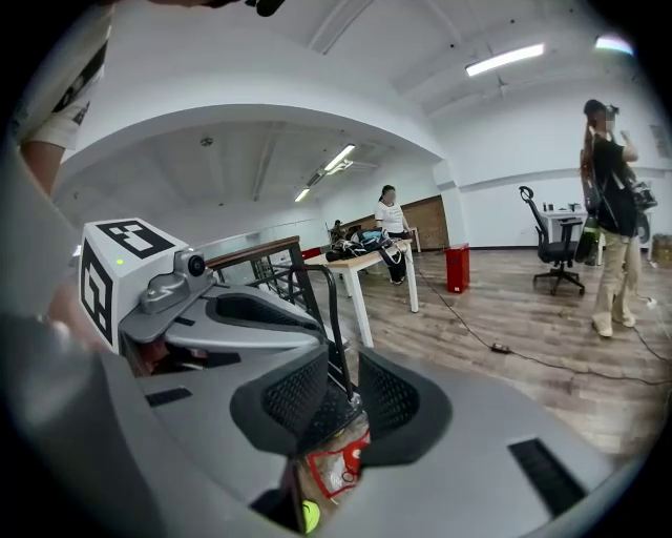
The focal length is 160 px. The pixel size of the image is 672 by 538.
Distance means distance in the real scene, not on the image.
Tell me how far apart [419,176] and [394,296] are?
135.64 inches

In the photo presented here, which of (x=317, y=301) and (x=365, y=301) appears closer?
(x=365, y=301)

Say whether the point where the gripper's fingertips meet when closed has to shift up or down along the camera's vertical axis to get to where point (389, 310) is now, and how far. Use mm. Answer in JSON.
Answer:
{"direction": "down", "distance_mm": 433}

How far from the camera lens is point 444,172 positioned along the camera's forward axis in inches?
111.85

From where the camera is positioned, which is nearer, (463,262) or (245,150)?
(463,262)

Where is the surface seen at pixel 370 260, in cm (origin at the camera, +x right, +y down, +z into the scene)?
(22.8, -6.7, 110.9)

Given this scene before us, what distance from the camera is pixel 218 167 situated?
125.96 inches

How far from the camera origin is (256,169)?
4044mm

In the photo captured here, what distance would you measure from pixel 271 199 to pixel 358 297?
266.25 inches

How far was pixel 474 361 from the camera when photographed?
76.4cm

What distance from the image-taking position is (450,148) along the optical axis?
2591 mm

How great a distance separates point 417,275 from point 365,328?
1.94 m

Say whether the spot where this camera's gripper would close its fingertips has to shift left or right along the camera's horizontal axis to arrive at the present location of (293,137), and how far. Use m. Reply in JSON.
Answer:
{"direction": "left", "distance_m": 1.032}

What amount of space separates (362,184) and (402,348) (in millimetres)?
5391

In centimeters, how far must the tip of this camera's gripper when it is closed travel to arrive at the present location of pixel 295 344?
2.7

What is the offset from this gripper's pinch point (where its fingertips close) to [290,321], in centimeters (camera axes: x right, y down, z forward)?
(-3.7, -0.6, 3.1)

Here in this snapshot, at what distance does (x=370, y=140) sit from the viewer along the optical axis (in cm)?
342.2

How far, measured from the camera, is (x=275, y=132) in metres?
2.58

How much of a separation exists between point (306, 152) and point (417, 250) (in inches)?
168.48

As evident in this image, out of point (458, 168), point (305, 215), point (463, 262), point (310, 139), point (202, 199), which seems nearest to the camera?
point (463, 262)

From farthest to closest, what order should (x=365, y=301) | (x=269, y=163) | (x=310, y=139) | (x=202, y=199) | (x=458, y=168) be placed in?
(x=202, y=199), (x=269, y=163), (x=310, y=139), (x=458, y=168), (x=365, y=301)

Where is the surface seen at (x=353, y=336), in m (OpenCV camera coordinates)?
(0.150, 0.666, 1.486)

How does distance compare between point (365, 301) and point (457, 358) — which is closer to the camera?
point (457, 358)

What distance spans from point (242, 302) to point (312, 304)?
1.14 metres

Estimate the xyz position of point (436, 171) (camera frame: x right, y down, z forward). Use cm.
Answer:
(228.3, -227.4, 298.5)

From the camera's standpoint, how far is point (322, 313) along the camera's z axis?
2165mm

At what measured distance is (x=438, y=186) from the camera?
3125 millimetres
